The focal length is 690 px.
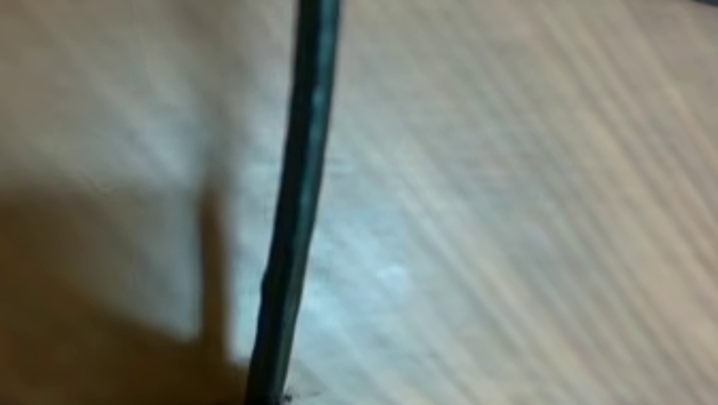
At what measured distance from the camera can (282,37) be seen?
100mm

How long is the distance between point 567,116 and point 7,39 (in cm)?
9.0

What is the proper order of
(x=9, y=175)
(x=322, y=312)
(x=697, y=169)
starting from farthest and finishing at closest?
(x=697, y=169)
(x=322, y=312)
(x=9, y=175)

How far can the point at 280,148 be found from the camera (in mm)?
102

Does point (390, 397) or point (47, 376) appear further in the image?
point (390, 397)

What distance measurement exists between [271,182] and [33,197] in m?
0.03

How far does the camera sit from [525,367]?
0.415 ft

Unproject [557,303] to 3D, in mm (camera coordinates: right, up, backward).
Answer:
(34, -18, -128)

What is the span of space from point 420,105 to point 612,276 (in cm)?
5.1

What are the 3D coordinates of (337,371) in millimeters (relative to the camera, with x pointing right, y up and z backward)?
(-4, -27, -111)

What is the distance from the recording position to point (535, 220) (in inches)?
4.85

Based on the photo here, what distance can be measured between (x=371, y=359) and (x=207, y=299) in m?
0.03

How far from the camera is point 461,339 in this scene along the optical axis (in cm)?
12.0

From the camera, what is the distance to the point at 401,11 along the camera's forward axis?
10.7cm

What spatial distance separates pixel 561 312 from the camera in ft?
0.42

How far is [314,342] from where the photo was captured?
108mm

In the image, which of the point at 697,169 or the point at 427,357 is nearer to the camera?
the point at 427,357

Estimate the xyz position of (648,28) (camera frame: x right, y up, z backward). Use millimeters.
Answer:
(50, 30, -128)

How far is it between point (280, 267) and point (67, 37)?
4.1 cm

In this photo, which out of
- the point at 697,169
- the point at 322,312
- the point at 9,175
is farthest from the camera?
the point at 697,169

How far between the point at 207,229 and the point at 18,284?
0.088 ft

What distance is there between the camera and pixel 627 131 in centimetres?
12.9
